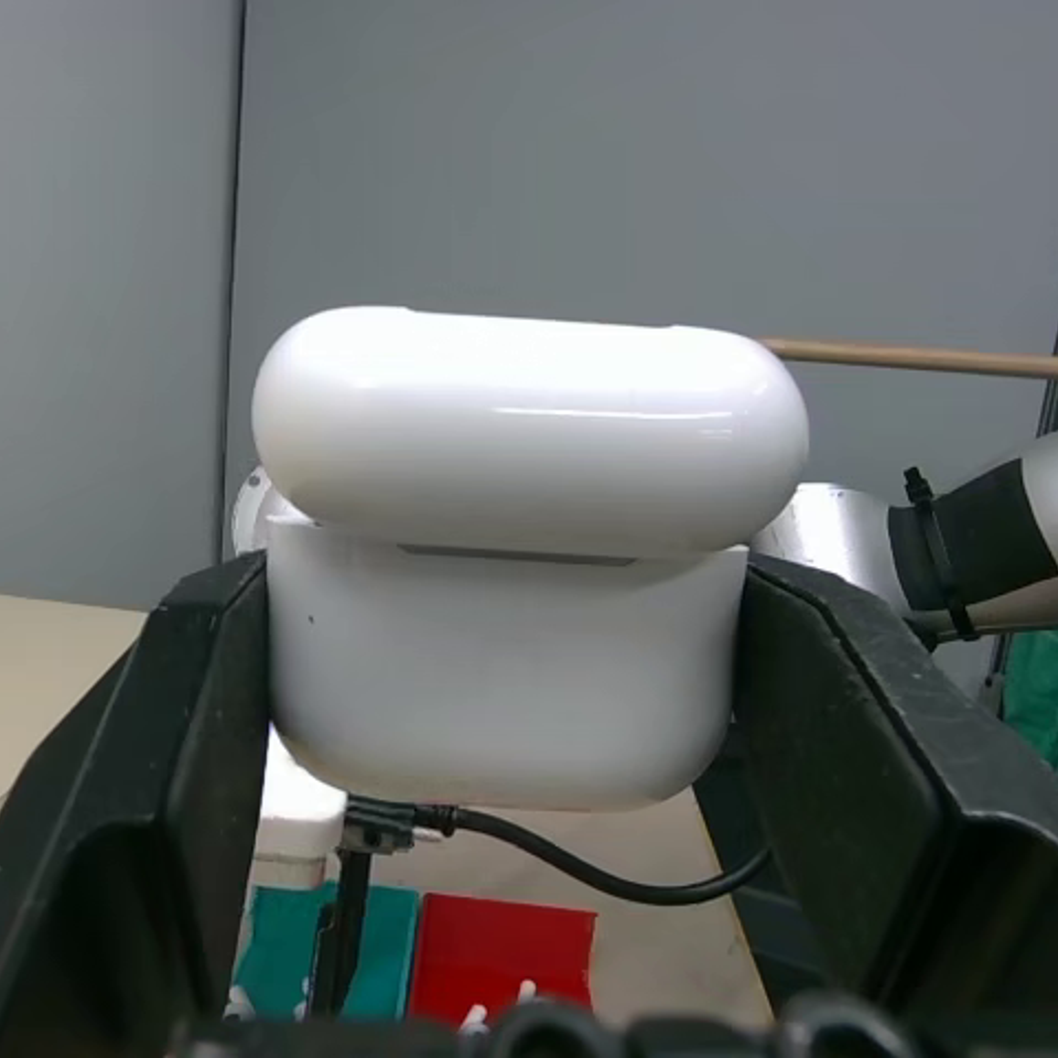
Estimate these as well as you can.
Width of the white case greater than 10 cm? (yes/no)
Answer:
no
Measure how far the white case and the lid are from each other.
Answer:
approx. 1.8 cm
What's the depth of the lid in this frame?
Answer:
approx. 7.4 cm
